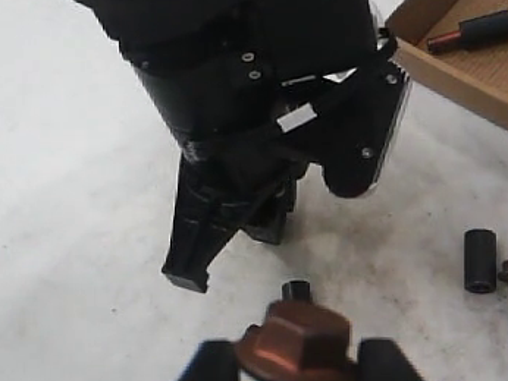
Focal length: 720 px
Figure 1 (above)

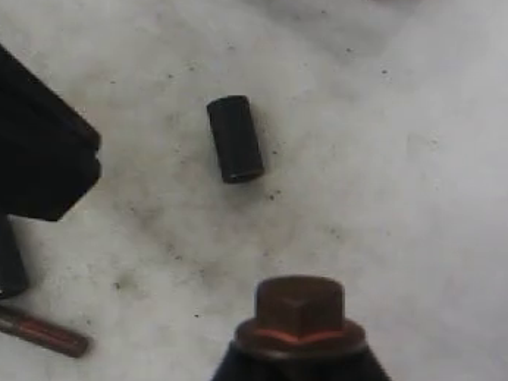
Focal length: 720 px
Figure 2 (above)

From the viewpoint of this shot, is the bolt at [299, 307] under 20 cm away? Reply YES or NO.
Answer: YES
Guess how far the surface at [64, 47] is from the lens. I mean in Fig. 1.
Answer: The surface at [64, 47] appears at a camera distance of 66 cm.
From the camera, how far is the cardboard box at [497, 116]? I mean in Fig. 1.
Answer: As far as I can tell, the cardboard box at [497, 116] is 44 cm from the camera.
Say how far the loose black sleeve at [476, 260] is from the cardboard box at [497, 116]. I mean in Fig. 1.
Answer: The Euclidean distance from the loose black sleeve at [476, 260] to the cardboard box at [497, 116] measures 10 cm.
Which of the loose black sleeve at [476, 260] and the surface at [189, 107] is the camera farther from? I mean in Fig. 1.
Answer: Comparing the loose black sleeve at [476, 260] with the surface at [189, 107], the object at greater depth is the loose black sleeve at [476, 260].
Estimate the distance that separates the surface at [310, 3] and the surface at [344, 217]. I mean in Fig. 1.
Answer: The vector from the surface at [310, 3] to the surface at [344, 217] has a length of 20 cm.
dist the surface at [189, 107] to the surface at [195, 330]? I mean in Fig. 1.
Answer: The real-world distance between the surface at [189, 107] and the surface at [195, 330] is approximately 19 cm.
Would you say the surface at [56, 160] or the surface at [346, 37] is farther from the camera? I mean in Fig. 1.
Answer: Of the two, the surface at [56, 160] and the surface at [346, 37], the farther is the surface at [56, 160].
